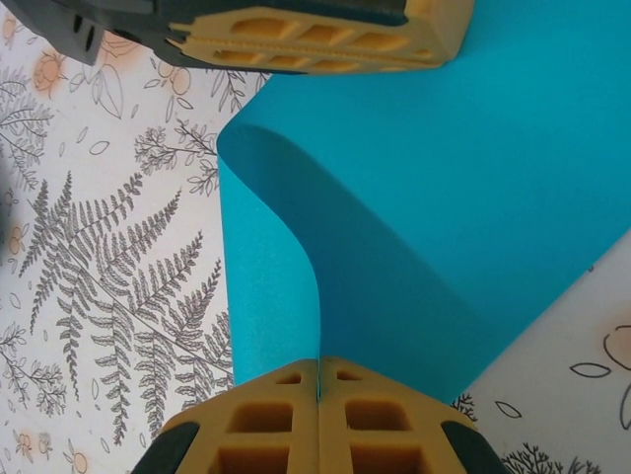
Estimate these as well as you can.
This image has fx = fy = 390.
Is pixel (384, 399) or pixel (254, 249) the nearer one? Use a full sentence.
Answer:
Of pixel (384, 399) and pixel (254, 249), the lower depth value goes to pixel (384, 399).
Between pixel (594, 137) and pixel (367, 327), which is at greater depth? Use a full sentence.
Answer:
Of pixel (594, 137) and pixel (367, 327), the one with the larger depth is pixel (367, 327).
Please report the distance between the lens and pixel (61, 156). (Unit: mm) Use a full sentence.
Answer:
From the lens, pixel (61, 156) is about 173 millimeters away.
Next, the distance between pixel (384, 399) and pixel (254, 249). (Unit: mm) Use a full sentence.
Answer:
The distance from pixel (384, 399) to pixel (254, 249) is 58 millimeters.
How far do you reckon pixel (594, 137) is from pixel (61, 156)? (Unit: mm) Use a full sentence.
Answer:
The straight-line distance between pixel (594, 137) and pixel (61, 156) is 196 millimeters.
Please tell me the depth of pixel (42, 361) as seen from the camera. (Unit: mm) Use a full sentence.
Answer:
From the viewpoint of this photo, pixel (42, 361) is 177 millimeters away.
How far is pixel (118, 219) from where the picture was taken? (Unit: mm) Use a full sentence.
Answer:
In camera coordinates, pixel (118, 219) has a depth of 154 millimeters.
